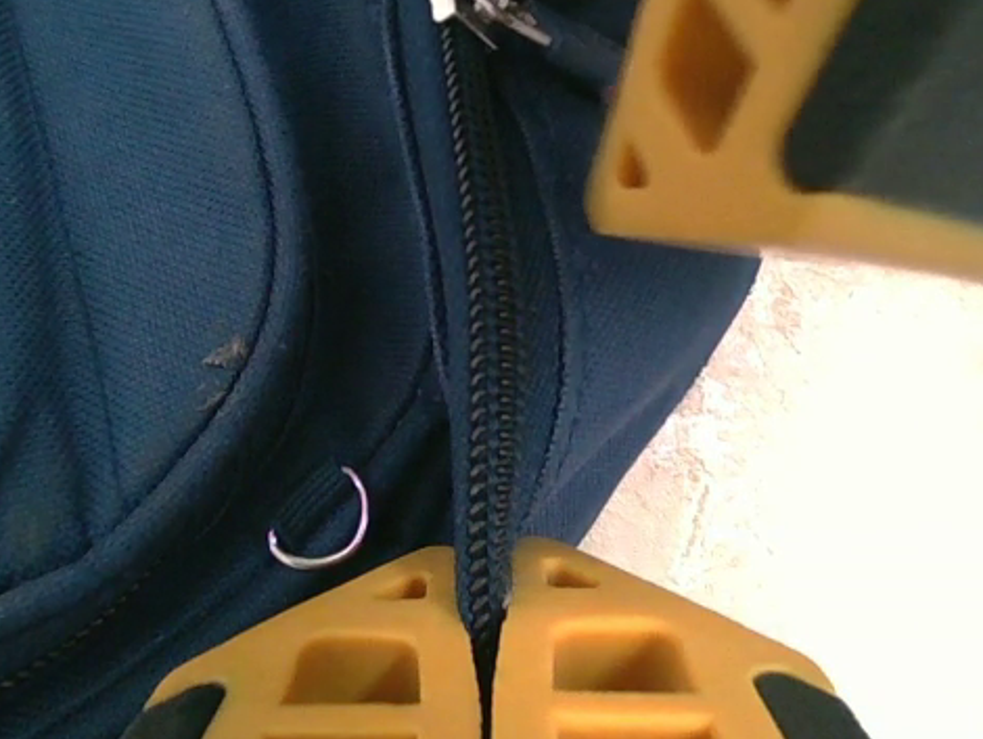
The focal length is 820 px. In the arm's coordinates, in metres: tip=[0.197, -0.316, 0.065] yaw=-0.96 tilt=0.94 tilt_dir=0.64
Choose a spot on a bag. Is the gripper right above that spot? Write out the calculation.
Bag: at (193, 233)
Where the gripper would land: (481, 579)
Offset right in the image ≈ -0.036 m
Offset up in the image ≈ 0.039 m
Image right, in the arm's axes = (cos(yaw), sin(yaw)) = (cos(-0.96), sin(-0.96)) = (0.574, -0.819)
Image up, in the arm's axes = (-sin(yaw), cos(yaw)) = (0.819, 0.574)
Move = offset right × image right + offset up × image up = -0.036 × (0.574, -0.819) + 0.039 × (0.819, 0.574) = (0.011, 0.052) m
Target = tip + move = (0.197, -0.316) + (0.011, 0.052) = (0.208, -0.264) m
Length of the move = √(0.011² + 0.052²) = 0.053 m
Lined up (within 0.02 m)? 0.053 ≥ 0.02, so no
